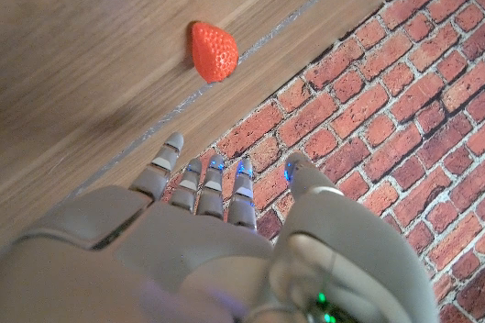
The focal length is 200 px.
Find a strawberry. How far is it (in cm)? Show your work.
Position in the image: (214, 42)
Endpoints: (192, 53), (236, 51)
Span in pixels = √((236 − 192)² + (53 − 51)²) = 44 px
Real span ≈ 3.9 cm
Distance = focal length × real span ÷ span in pixels = 200 × 3.9 ÷ 44 = 17.7 cm
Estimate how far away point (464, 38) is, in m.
0.594
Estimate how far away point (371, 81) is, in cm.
56.3
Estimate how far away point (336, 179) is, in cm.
53.2
